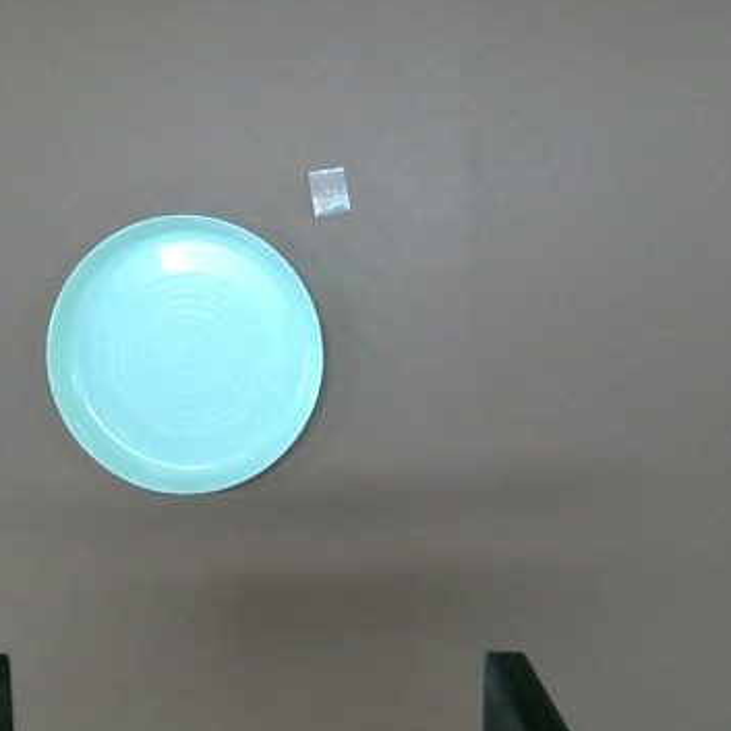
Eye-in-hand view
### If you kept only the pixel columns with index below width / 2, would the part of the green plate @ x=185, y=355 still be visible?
yes

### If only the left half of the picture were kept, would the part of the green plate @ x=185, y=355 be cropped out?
no

